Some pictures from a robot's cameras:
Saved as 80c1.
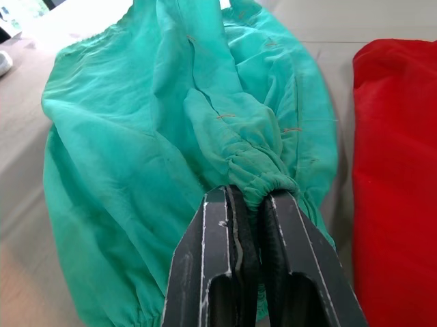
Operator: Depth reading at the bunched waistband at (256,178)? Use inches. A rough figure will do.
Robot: 3 inches
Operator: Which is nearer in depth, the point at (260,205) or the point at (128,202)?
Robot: the point at (260,205)
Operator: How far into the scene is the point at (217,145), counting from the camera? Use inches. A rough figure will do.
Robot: 4 inches
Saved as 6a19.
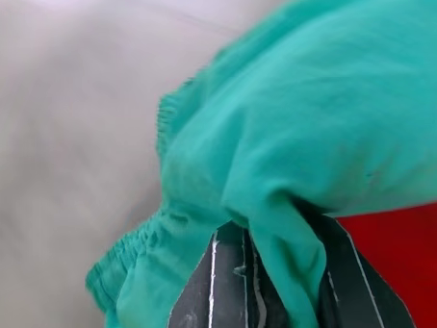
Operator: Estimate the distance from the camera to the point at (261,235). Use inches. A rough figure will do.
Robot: 3 inches
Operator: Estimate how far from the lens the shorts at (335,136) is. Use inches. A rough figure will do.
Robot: 3 inches
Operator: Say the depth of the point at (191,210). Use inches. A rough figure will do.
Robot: 5 inches
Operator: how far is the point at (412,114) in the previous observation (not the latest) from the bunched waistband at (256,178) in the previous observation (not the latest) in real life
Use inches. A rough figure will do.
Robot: 5 inches
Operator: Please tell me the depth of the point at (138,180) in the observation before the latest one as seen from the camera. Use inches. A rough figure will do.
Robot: 6 inches
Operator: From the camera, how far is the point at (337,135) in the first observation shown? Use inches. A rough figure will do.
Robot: 6 inches
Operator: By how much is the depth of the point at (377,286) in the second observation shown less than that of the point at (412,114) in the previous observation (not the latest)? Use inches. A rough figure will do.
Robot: 4 inches
